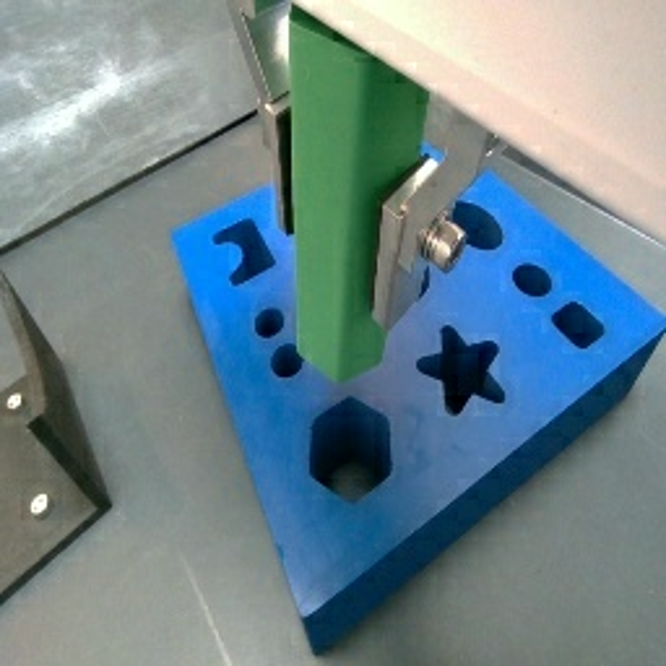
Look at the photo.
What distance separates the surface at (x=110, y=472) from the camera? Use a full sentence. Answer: In this image, the depth of the surface at (x=110, y=472) is roughly 25.7 centimetres.
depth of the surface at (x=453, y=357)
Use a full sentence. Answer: Relative to the camera, the surface at (x=453, y=357) sits at a depth of 23.9 centimetres.
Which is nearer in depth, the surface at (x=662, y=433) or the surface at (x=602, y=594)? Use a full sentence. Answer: Between the surface at (x=662, y=433) and the surface at (x=602, y=594), the lens is nearest to the surface at (x=602, y=594).
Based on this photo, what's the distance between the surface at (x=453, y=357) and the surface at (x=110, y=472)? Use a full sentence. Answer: The actual distance between the surface at (x=453, y=357) and the surface at (x=110, y=472) is close to 22.1 centimetres.
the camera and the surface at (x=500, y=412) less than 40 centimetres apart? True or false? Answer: true
